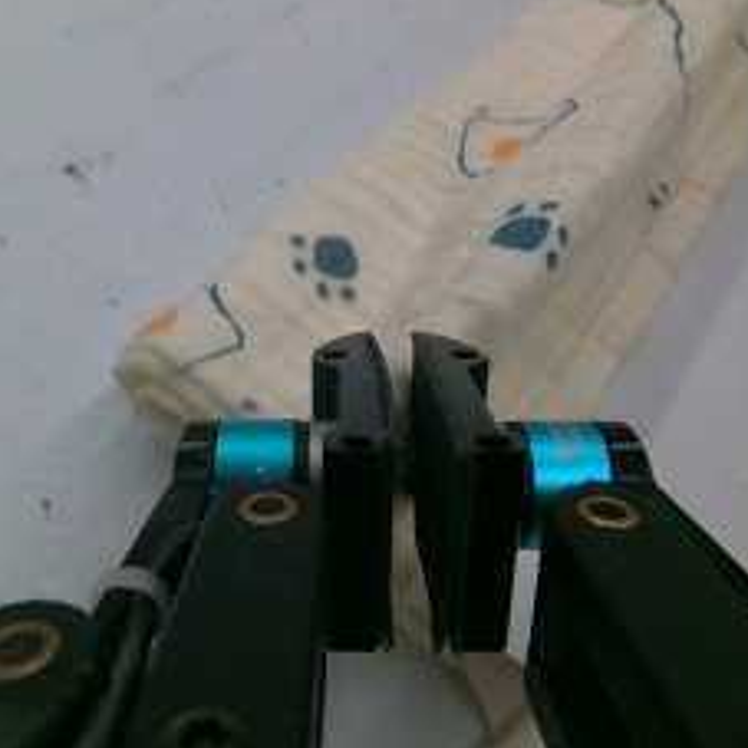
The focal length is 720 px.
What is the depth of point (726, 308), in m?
0.177
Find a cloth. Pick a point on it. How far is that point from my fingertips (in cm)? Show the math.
Where the fingertips would meet: pixel (384, 410), depth ≈ 11.4 cm
Cloth: pixel (495, 232), depth ≈ 14.2 cm
Forward = object depth − fingertip depth = 14.2 − 11.4 = 2.8 cm
Right of the fingertips ≈ 2.5 cm
Down from the fingertips ≈ -3.3 cm
Distance = √(forward² + right² + down²) = √(2.8² + 2.5² + (-3.3)²) = 5.0 cm
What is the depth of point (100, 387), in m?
0.146
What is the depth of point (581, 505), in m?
0.071
